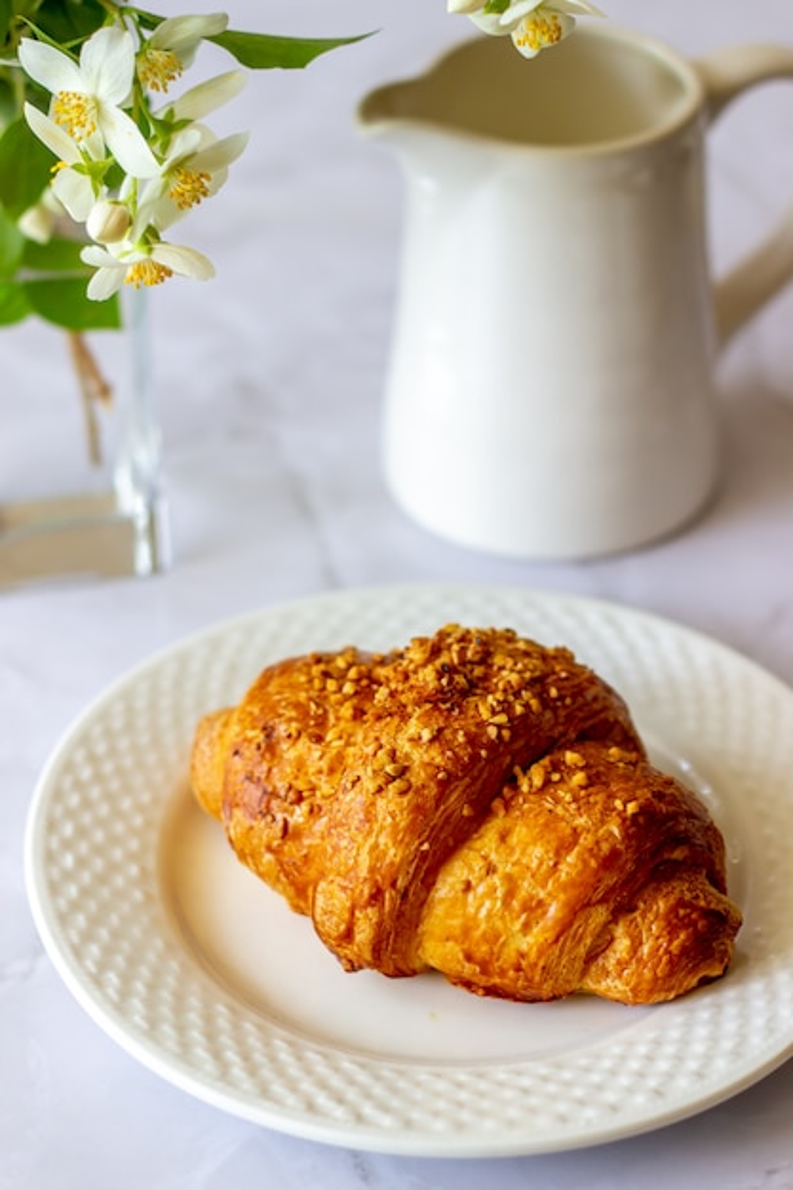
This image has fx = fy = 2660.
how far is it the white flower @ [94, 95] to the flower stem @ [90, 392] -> 0.251 meters
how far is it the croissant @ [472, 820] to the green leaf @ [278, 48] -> 0.197 meters
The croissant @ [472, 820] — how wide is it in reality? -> 0.088 meters
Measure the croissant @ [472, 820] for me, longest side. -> 0.143 meters
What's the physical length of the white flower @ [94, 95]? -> 0.042 meters
